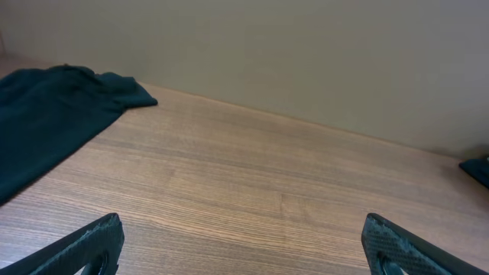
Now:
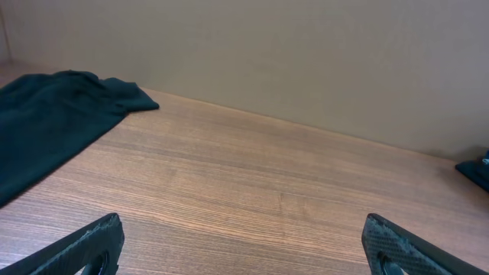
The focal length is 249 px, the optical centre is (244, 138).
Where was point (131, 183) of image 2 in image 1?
[127, 184]
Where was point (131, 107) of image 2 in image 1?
[129, 103]
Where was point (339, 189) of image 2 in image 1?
[341, 190]
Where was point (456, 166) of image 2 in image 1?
[460, 165]
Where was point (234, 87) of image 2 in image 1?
[235, 82]
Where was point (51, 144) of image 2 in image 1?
[45, 143]
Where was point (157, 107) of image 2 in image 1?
[155, 103]
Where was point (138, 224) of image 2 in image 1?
[135, 228]
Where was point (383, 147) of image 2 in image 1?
[386, 145]
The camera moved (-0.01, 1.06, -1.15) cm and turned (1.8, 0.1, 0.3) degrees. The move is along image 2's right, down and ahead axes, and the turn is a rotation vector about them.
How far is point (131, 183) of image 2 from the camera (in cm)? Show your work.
In image 1: (127, 184)
Lens distortion: small
With the camera's turn undone = (127, 184) rotated by (-1.8, -0.1, -0.3) degrees = (126, 193)
Disparity in y = 193 − 183 = 10 px
Pixels from centre = 193 − 138 = 55 px
Depth = (focal length × move down − pixels from centre × move ahead) / disparity = (249 × 1.06 − 55 × (-1.15)) / 10 = (263.94 − (-63.25)) / 10 = 327.19 / 10 = 32.7 cm
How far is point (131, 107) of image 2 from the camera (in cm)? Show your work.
In image 1: (129, 103)
Lens distortion: small
With the camera's turn undone = (129, 103) rotated by (-1.8, -0.1, -0.3) degrees = (129, 112)
Disparity in y = 112 − 107 = 5 px, too small to triangulate
Depth ≈ 48.7 cm
